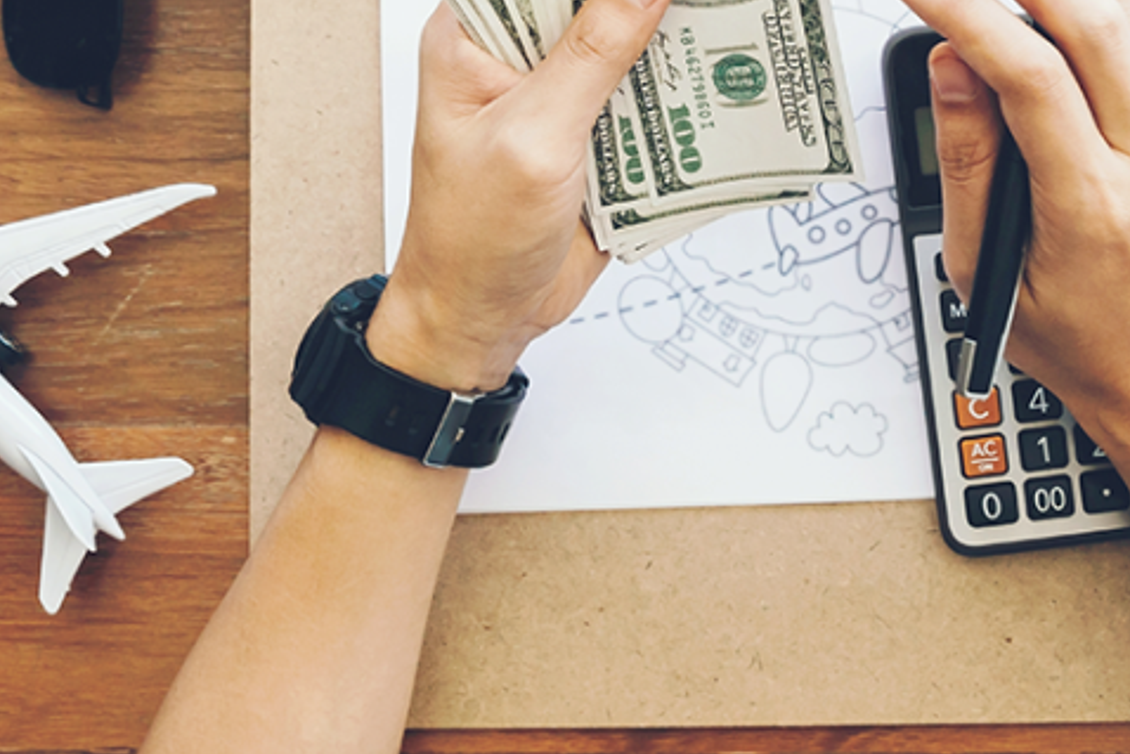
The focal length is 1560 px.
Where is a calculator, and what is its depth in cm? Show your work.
Pixel: (1015, 421)
Endpoints: (934, 34), (1015, 549)
Size in the image = √((1015 - 934)² + (549 - 34)²) = 521 px
Physical size ≈ 17.0 cm
Depth = focal length × physical size / size in the image = 1560 × 17.0 / 521 = 50.9 cm
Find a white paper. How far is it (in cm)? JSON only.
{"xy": [828, 273], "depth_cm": 52.4}
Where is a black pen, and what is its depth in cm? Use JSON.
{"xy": [1008, 223], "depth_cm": 44.8}
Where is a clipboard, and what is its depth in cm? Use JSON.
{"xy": [885, 559], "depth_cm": 51.5}
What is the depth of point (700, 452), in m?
0.517
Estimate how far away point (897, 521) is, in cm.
51.6
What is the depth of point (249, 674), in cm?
48.2
